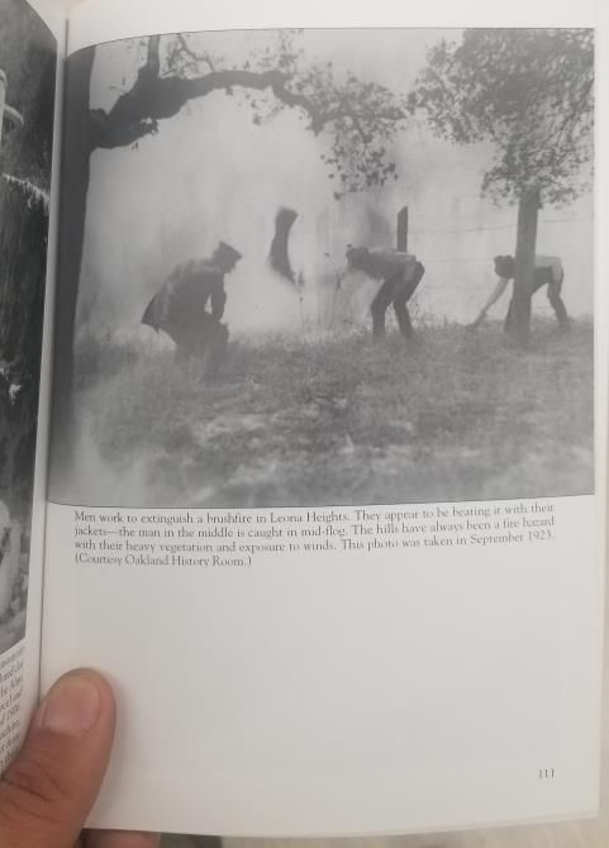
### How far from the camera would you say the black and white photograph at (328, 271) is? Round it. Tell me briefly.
The camera is separated from the black and white photograph at (328, 271) by 29 cm.

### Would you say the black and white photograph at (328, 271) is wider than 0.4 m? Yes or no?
no

